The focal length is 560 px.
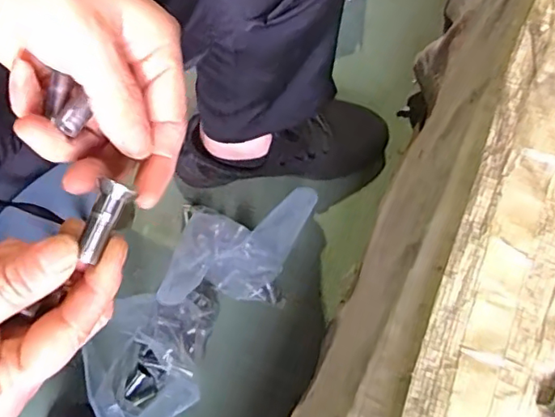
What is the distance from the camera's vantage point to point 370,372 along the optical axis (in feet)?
1.21

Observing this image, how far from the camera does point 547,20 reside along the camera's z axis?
0.36 meters

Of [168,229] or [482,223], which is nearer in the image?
[482,223]

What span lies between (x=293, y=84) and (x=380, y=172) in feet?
0.83

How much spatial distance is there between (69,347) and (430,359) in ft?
0.69

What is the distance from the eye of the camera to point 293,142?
0.58 m

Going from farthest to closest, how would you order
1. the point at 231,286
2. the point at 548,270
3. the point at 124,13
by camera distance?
the point at 231,286 > the point at 548,270 > the point at 124,13

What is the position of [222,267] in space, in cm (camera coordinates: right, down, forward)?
(-6.2, 6.6, 62.1)

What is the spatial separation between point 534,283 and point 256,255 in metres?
0.33

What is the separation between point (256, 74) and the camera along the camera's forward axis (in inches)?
15.96

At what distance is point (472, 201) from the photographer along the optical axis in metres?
0.35

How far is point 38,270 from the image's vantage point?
0.21 metres

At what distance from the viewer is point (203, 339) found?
608 millimetres

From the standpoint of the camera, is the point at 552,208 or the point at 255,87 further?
the point at 255,87

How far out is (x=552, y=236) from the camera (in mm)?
347

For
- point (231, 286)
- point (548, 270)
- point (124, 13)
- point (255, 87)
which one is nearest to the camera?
point (124, 13)

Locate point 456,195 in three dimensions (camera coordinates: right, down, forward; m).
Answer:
(0.117, -0.009, 0.374)

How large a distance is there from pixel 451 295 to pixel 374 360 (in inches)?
2.68

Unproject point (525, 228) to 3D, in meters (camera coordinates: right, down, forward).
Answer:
(0.149, 0.012, 0.347)

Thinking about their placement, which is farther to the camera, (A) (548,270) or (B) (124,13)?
(A) (548,270)

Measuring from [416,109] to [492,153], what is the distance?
1.121ft

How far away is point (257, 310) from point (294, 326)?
4.6 centimetres

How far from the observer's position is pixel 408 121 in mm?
689
